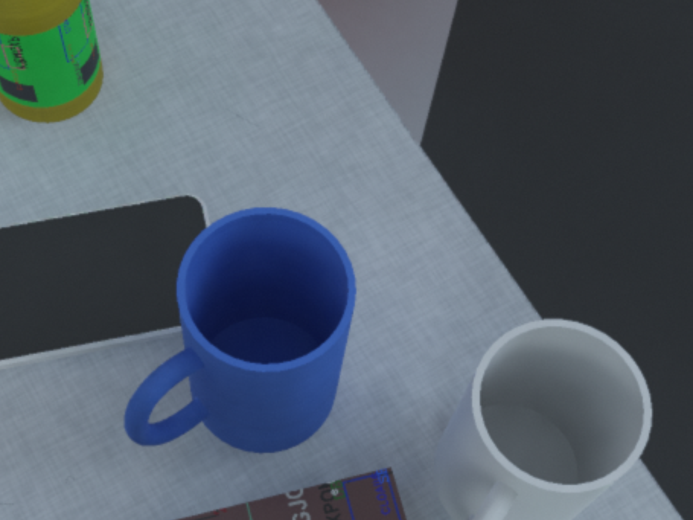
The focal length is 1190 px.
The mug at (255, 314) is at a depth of 22.4 inches.
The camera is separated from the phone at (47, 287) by 22.3 inches.
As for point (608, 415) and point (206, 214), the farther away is point (206, 214).
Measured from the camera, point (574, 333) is 18.8 inches away.
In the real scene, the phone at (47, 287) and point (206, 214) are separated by 3.3 inches, point to point.
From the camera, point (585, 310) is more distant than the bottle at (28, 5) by 23.9 inches.
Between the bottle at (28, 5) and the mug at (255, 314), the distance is 6.8 inches.
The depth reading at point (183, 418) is 20.5 inches.
